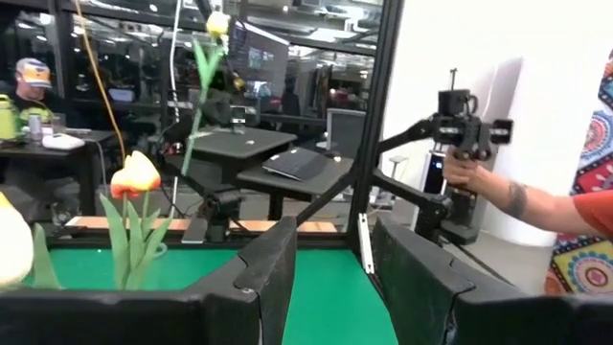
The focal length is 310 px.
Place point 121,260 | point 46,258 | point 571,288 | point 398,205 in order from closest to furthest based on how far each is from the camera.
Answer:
point 46,258
point 121,260
point 571,288
point 398,205

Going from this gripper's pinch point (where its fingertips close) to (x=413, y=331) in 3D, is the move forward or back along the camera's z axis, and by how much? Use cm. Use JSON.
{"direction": "back", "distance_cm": 3.5}

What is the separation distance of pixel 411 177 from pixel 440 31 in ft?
5.05

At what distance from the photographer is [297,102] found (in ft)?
11.87

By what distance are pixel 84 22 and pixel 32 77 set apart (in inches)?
42.16

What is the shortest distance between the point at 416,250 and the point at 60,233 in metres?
0.91

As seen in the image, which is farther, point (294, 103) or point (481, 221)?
point (294, 103)

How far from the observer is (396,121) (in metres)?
3.40

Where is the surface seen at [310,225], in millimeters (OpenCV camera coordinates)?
(5, 153, 953)

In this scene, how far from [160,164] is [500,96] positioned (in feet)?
11.19

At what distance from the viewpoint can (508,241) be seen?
3103 mm

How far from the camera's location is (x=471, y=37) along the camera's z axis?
10.239 ft

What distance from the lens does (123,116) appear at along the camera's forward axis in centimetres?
325.9

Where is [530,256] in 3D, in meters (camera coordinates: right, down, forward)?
(2.043, 0.745, 2.844)

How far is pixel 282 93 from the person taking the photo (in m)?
1.69

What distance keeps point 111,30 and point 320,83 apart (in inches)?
86.12

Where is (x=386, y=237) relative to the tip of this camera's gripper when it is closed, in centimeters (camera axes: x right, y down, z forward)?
(1.2, -0.1, -1.9)

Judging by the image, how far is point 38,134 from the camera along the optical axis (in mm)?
1834

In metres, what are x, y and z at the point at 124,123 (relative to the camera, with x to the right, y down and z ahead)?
(-1.963, -0.558, 3.269)

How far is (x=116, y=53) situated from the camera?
10.174ft

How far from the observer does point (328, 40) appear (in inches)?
135.87

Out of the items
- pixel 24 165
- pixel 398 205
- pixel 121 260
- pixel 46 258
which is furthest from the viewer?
pixel 398 205

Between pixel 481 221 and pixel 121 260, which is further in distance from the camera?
pixel 481 221

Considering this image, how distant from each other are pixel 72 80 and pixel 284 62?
2.48 metres

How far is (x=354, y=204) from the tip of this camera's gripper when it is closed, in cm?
72.0

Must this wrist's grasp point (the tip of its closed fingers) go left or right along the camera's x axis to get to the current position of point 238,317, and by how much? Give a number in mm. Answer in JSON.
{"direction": "left", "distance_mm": 21}

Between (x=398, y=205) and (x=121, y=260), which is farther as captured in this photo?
(x=398, y=205)
